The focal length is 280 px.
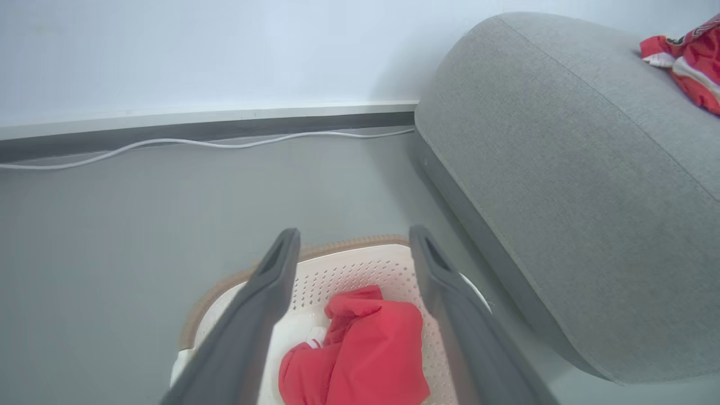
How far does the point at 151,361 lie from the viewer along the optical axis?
0.335 metres

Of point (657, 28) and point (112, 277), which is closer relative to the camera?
point (112, 277)

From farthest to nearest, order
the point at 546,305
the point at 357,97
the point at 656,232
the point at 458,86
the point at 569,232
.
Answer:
the point at 357,97 > the point at 458,86 > the point at 546,305 > the point at 569,232 > the point at 656,232

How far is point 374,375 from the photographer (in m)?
0.291

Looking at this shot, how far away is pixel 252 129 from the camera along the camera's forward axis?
574mm

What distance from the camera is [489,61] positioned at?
0.404 metres

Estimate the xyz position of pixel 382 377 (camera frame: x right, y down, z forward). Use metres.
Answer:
(0.023, 0.179, 0.297)

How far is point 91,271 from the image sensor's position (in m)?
0.371

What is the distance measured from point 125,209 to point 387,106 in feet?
1.877

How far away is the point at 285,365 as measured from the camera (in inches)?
13.22

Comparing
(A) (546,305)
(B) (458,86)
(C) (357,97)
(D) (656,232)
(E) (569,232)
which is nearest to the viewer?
(D) (656,232)

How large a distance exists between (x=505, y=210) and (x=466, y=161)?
10.7cm

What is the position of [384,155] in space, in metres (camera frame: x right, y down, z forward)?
(0.056, -0.141, 0.663)

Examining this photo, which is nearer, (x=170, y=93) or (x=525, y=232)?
(x=525, y=232)

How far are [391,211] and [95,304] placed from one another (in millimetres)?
491

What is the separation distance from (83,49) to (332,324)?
20.46 inches

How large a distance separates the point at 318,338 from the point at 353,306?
0.299 feet

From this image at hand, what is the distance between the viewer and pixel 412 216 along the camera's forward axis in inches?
22.65

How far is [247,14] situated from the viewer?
40.6cm

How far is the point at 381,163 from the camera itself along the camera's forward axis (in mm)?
641

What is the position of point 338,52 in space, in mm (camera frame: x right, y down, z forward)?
(-43, -308, 518)

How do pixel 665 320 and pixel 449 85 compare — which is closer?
pixel 665 320

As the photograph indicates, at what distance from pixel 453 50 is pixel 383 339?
475 mm
